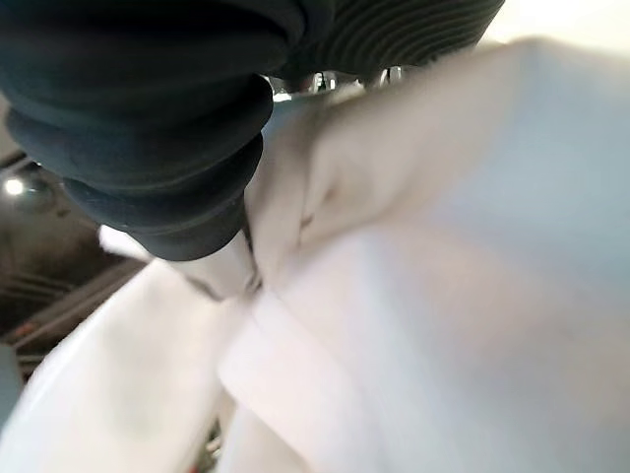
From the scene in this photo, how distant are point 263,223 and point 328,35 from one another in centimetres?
4.3

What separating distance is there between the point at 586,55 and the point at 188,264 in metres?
0.11

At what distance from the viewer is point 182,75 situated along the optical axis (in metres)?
0.04

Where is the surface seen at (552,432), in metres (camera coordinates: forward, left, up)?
(0.067, -0.055, -0.039)

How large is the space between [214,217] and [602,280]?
0.290 ft

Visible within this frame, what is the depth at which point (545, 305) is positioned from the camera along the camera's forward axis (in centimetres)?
7.6

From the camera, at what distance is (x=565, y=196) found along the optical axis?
75mm

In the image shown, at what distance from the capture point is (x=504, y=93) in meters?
0.08

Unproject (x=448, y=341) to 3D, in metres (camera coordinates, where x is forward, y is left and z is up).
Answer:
(0.079, -0.037, -0.023)

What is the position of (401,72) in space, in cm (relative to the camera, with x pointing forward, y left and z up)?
(8.3, -2.7, 4.8)

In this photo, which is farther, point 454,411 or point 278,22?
point 454,411

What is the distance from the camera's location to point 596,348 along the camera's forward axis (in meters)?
0.07

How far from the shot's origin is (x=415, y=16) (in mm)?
67

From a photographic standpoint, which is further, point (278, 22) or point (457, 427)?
point (457, 427)

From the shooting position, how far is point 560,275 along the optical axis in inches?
2.96

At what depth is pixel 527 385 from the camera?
0.237 ft

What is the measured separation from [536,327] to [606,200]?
33 mm

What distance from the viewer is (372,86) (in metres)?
0.08

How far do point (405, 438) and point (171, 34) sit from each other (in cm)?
9.1

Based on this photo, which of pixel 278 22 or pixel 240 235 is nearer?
pixel 278 22
